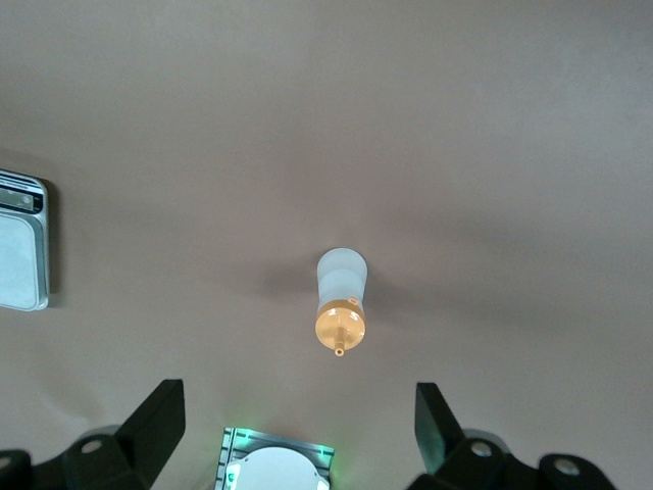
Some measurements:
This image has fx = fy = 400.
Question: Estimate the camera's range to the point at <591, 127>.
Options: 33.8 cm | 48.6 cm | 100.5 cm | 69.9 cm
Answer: 48.6 cm

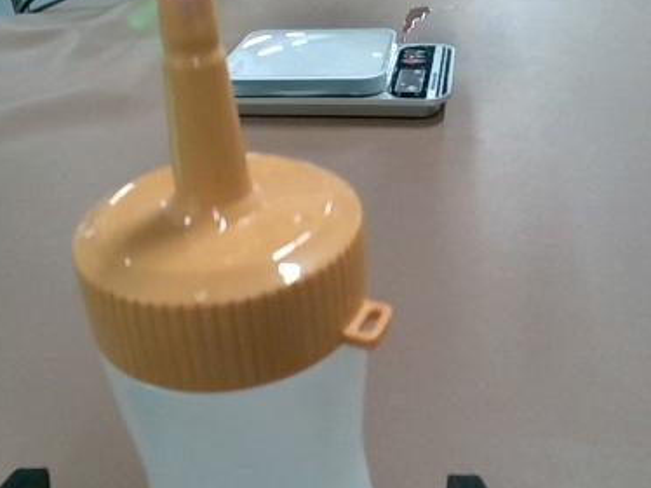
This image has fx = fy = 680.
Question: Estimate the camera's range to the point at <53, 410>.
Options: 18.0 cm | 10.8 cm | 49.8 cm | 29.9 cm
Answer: 29.9 cm

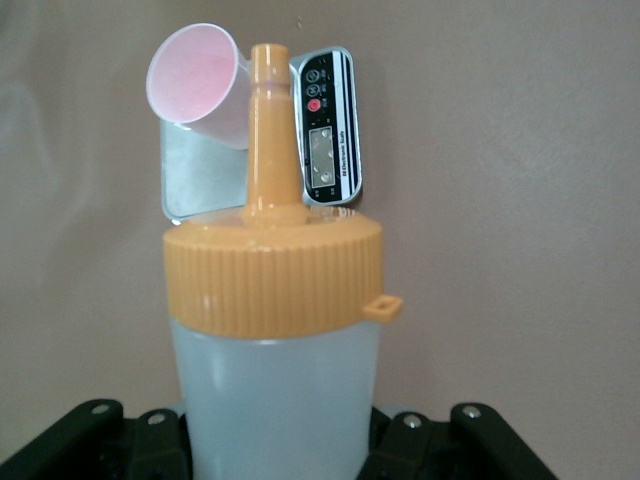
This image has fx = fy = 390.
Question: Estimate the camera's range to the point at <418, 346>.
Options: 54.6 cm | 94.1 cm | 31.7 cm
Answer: 31.7 cm

